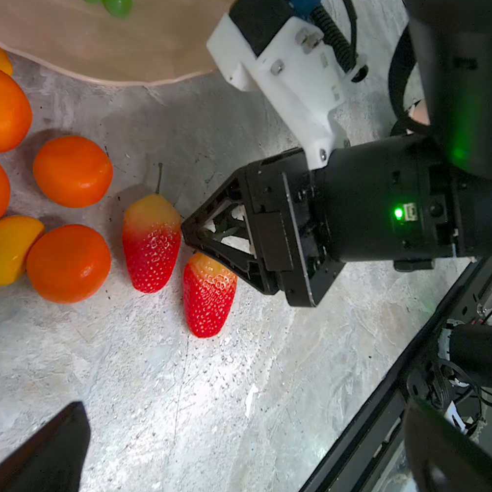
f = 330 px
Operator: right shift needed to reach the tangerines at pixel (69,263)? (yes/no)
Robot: No
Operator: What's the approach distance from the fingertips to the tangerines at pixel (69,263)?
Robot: About 9.1 centimetres
